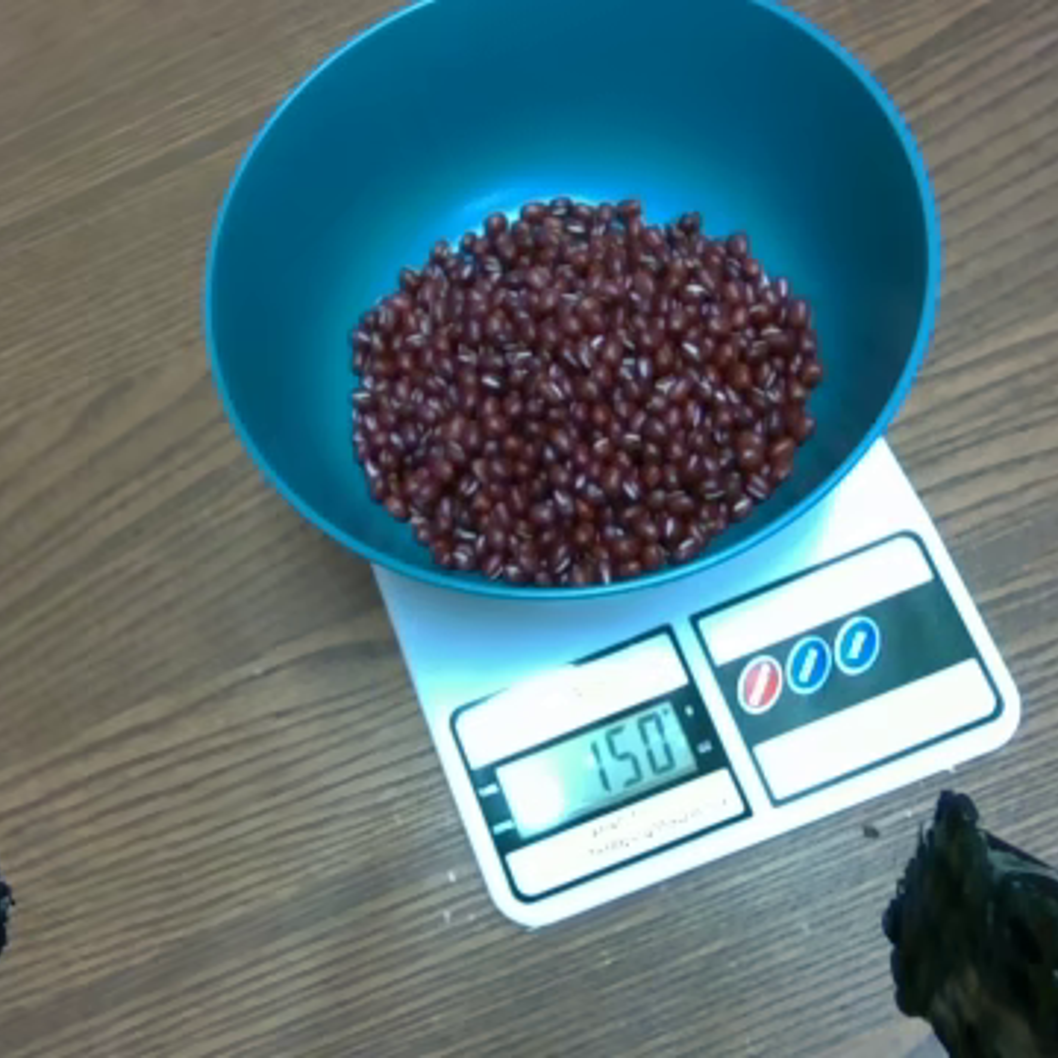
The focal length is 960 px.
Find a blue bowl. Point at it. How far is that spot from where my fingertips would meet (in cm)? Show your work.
Where the fingertips would meet: pixel (458, 870), depth ≈ 9.5 cm
Blue bowl: pixel (689, 104), depth ≈ 26.3 cm
Forward = object depth − fingertip depth = 26.3 − 9.5 = 16.8 cm
Right of the fingertips ≈ 6.2 cm
Down from the fingertips ≈ -15.2 cm
Distance = √(forward² + right² + down²) = √(16.8² + 6.2² + (-15.2)²) = 23.5 cm
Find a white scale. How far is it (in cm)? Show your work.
Pixel: (671, 718)
Edges: (438, 757), (953, 566)
Span in the image = √((953 − 438)² + (757 − 566)²) = 549 px
Real span ≈ 15.3 cm
Distance = focal length × real span / span in the image = 960 × 15.3 / 549 = 26.8 cm
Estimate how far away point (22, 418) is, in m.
0.35
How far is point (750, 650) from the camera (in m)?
0.27
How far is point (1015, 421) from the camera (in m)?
0.29
